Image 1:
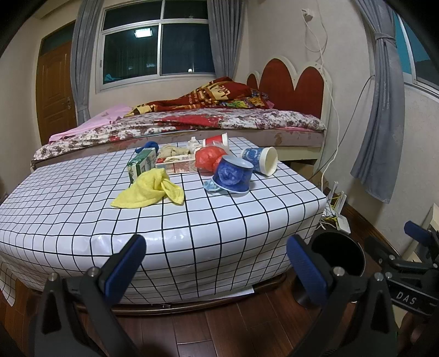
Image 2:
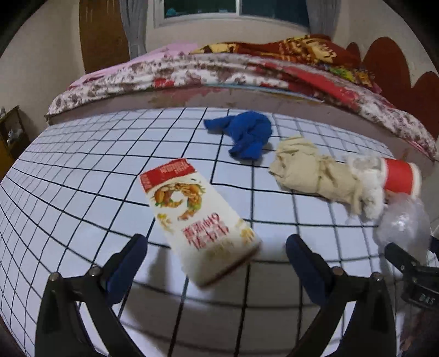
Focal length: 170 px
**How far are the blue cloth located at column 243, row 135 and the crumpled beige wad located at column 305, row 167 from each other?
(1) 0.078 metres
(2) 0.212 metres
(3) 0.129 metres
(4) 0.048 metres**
1

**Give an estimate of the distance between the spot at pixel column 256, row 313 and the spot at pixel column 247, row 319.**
0.008 metres

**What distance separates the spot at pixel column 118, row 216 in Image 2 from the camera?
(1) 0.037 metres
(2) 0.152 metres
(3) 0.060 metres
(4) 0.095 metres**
2

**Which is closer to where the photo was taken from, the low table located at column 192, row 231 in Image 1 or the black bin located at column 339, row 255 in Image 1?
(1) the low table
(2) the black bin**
1

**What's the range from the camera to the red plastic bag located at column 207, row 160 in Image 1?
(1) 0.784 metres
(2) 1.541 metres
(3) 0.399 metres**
3

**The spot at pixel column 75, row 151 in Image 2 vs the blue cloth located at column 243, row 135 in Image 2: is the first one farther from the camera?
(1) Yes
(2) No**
1

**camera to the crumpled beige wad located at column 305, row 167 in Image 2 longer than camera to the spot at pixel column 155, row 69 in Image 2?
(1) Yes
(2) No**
2

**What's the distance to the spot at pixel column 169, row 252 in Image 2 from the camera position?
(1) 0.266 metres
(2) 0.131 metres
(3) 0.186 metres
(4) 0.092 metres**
2

